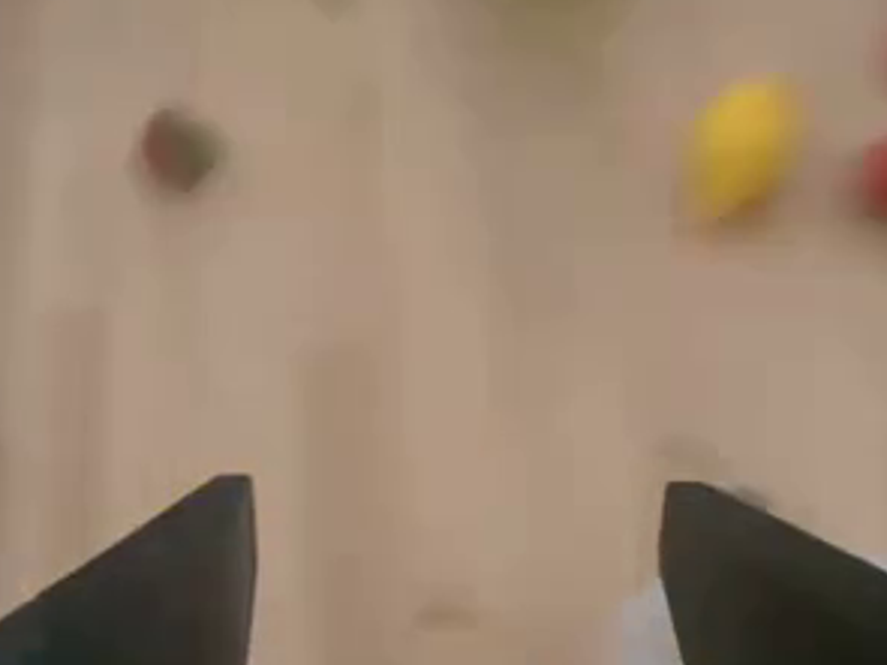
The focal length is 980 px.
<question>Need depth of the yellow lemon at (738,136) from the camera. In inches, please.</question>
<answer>Approximately 16.8 in</answer>
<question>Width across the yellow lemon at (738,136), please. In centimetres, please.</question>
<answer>Approximately 4.2 cm</answer>
